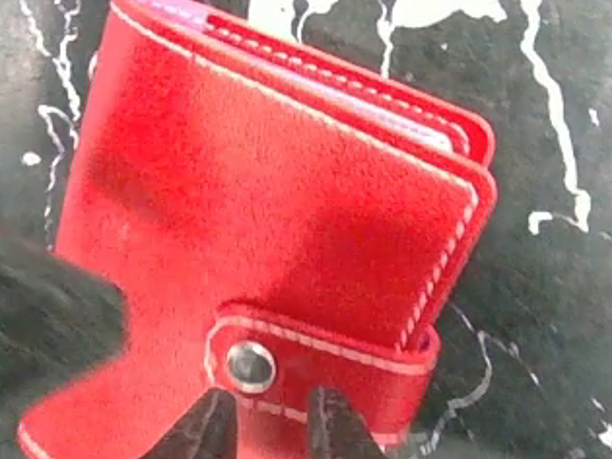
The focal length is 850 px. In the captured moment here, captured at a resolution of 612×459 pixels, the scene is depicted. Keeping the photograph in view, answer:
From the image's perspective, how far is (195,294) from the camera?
0.16 meters

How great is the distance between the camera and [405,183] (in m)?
0.14

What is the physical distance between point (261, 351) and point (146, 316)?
0.03m

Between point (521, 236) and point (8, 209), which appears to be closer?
point (521, 236)

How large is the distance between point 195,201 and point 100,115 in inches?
0.94

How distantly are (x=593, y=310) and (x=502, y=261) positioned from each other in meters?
0.02

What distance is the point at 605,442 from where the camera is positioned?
0.16 metres

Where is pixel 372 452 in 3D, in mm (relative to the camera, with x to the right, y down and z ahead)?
(8, 28, 106)

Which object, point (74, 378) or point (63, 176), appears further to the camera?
point (63, 176)

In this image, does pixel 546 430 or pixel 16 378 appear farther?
pixel 546 430

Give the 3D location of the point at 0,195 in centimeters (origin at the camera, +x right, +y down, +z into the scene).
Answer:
(-6.8, -0.7, 18.8)

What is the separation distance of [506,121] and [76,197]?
0.271 feet

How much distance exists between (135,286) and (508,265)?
0.07 meters

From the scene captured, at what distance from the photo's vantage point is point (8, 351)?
0.11 metres

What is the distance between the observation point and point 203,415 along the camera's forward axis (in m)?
0.12

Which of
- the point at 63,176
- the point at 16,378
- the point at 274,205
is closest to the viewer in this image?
the point at 16,378

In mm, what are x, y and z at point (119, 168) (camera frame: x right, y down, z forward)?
(-35, -11, 159)

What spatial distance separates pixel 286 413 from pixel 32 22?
9.4 centimetres

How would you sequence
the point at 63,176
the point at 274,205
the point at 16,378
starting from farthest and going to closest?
the point at 63,176 → the point at 274,205 → the point at 16,378

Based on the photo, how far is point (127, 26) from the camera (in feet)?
0.49

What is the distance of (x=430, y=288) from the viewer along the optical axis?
0.14 metres

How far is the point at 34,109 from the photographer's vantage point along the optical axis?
18.1 cm

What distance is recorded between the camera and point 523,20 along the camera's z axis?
146 mm
